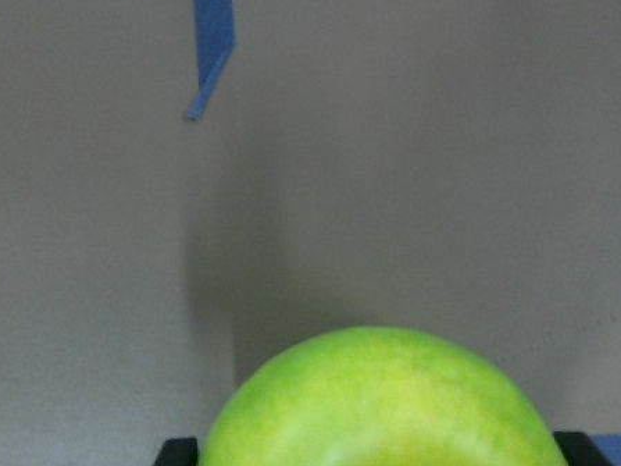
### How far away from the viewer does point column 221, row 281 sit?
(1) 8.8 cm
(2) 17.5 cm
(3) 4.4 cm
(2) 17.5 cm

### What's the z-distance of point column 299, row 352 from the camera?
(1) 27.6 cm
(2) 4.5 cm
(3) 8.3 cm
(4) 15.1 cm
(4) 15.1 cm

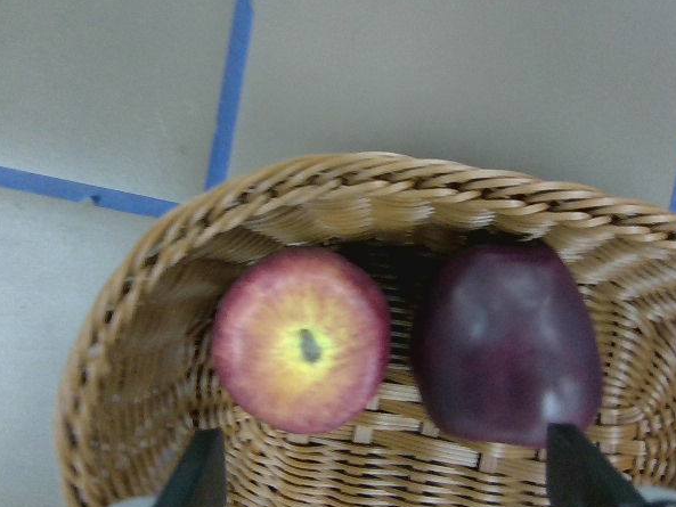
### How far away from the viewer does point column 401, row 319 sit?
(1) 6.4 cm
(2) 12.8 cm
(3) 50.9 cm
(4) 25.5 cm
(4) 25.5 cm

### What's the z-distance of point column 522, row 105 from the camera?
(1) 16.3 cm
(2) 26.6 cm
(2) 26.6 cm

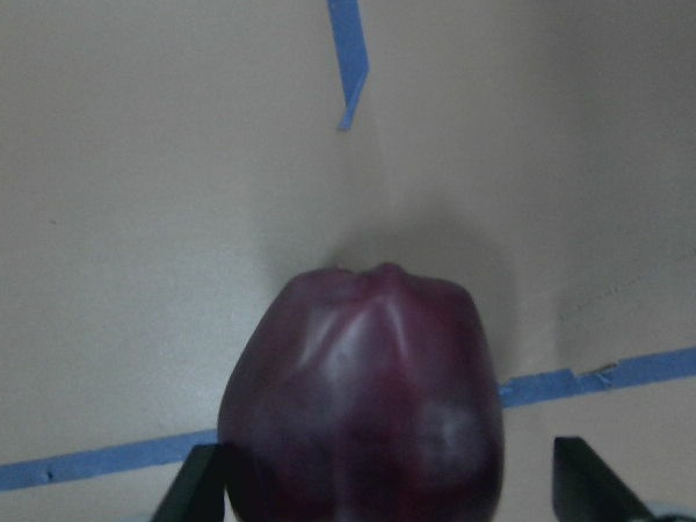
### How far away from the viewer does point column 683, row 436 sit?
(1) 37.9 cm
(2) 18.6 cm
(2) 18.6 cm

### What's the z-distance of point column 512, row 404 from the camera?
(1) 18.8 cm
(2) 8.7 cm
(1) 18.8 cm

